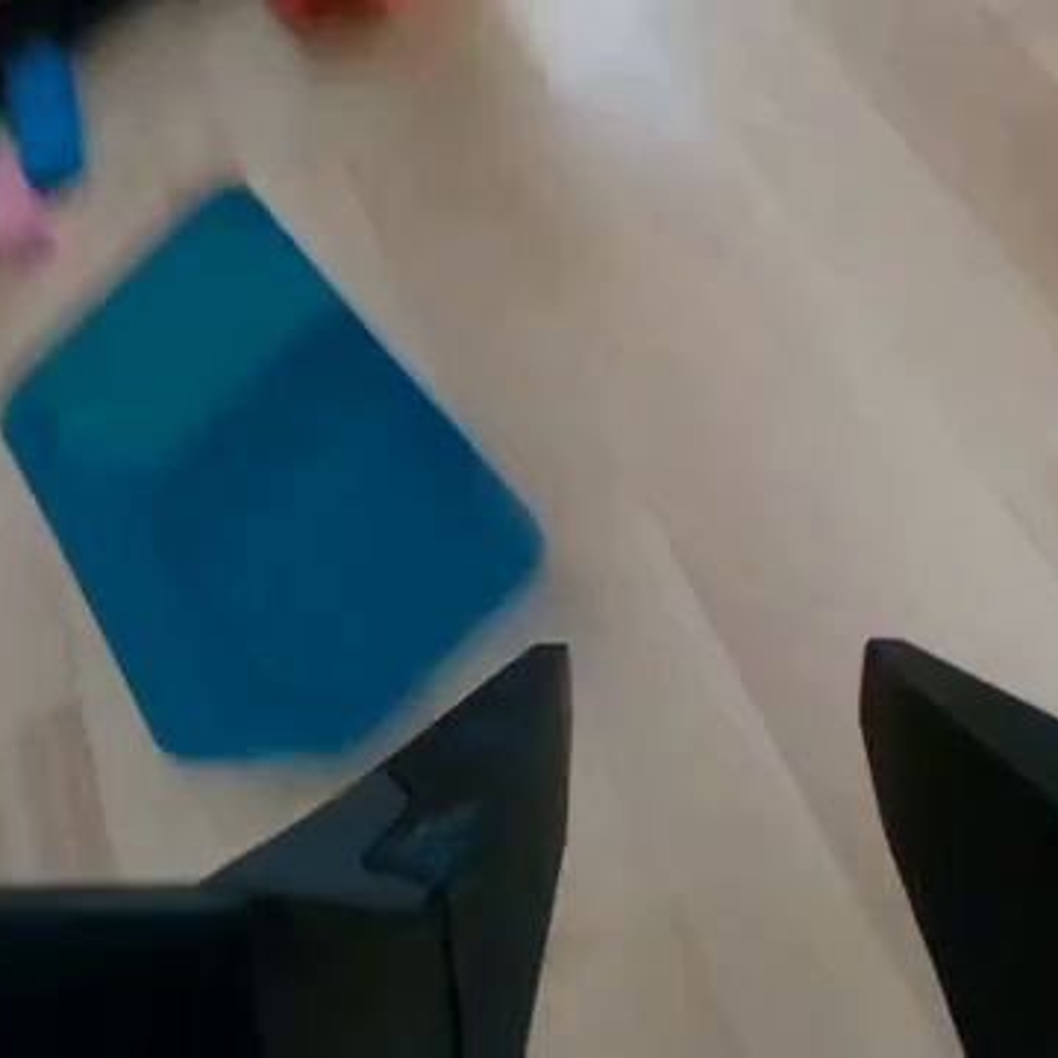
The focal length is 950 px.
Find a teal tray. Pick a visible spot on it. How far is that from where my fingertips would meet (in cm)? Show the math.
Where the fingertips would meet: pixel (714, 688), depth ≈ 10.9 cm
Teal tray: pixel (257, 468), depth ≈ 37.3 cm
Ahead = object depth - fingertip depth = 37.3 - 10.9 = 26.4 cm
Right of the fingertips ≈ -15.4 cm
Down from the fingertips ≈ -4.1 cm
Straight-line distance = √(ahead² + right² + down²) = √(26.4² + (-15.4)² + (-4.1)²) = 30.8 cm
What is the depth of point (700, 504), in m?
0.30
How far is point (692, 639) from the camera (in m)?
0.29
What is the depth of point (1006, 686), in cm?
25.8
